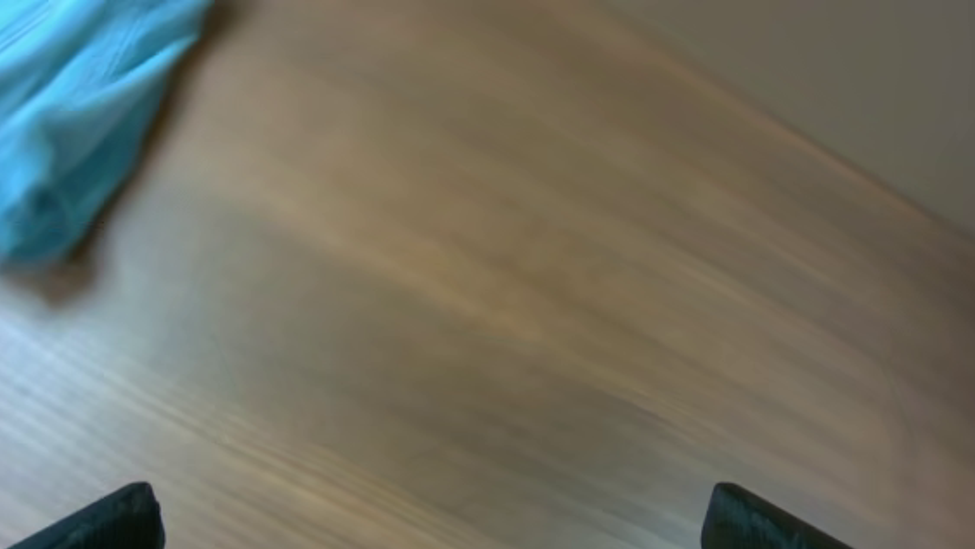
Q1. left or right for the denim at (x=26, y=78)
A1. Hmm, left.

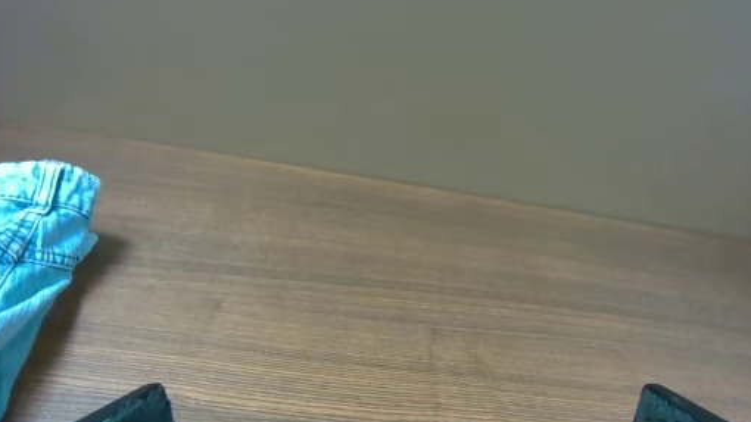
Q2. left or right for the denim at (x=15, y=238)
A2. Hmm, left.

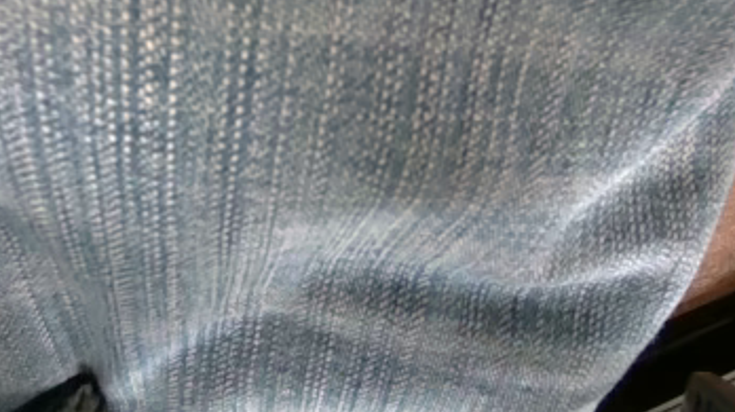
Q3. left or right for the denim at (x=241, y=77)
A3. Hmm, left.

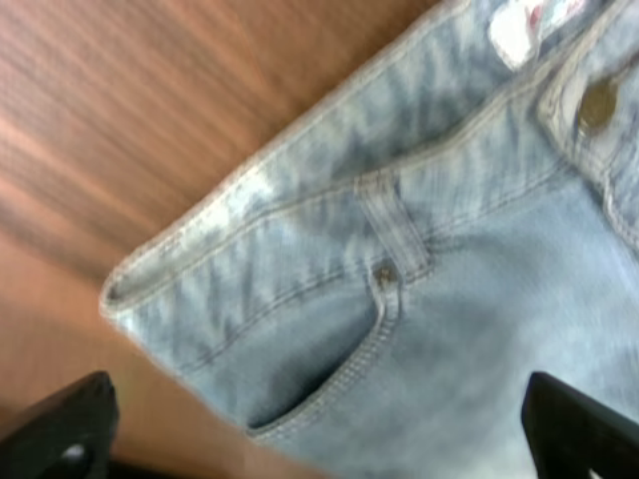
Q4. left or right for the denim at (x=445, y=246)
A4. Hmm, right.

